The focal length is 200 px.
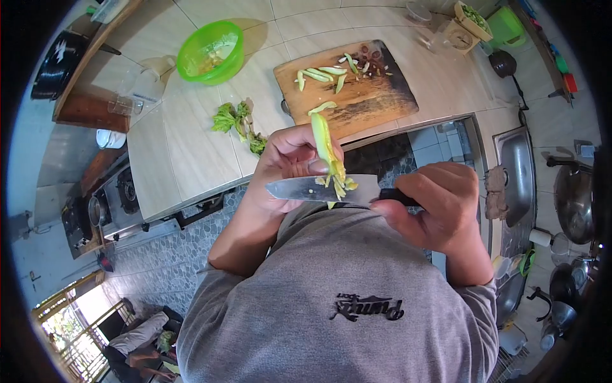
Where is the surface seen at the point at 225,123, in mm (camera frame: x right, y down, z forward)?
(-244, -214, 524)

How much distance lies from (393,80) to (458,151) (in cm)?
127.4

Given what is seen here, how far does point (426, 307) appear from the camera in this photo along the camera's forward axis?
152mm

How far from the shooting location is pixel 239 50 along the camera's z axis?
41.0 centimetres

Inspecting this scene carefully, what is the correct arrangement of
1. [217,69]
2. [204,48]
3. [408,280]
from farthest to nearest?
1. [204,48]
2. [217,69]
3. [408,280]

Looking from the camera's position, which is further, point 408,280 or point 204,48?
point 204,48

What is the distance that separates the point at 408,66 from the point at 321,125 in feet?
1.970

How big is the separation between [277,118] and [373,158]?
103.1 centimetres

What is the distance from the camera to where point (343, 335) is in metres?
0.138

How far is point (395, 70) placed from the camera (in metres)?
0.484

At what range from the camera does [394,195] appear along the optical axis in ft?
0.494

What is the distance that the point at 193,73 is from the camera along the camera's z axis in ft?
1.560

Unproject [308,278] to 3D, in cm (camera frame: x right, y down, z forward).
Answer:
(0.1, 8.5, 19.1)

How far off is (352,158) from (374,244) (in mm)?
1184

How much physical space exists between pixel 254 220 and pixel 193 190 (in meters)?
0.432

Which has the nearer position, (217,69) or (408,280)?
(408,280)

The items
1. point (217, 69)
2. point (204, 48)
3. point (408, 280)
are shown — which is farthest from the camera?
point (204, 48)

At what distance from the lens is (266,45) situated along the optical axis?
501 mm

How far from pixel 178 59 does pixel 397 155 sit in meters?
1.455

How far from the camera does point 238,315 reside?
16.8 centimetres

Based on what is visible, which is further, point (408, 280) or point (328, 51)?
point (328, 51)

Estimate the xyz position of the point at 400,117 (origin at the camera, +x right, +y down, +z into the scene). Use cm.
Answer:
(28.1, -23.4, 50.9)

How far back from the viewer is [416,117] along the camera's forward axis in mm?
511
